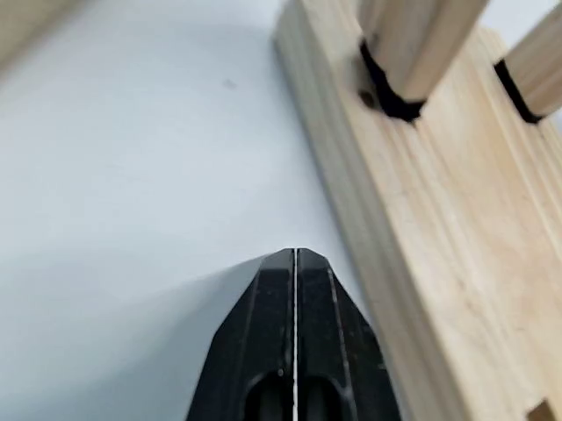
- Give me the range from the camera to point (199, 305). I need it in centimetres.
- 8.8cm or so.
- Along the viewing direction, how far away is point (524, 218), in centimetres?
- Point (524, 218) sits about 11.5cm away.
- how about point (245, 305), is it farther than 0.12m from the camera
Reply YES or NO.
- NO
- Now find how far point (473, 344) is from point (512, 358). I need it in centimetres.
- 1.7cm
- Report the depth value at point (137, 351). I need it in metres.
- Estimated at 0.080m.
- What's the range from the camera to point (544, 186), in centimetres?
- About 13.0cm.
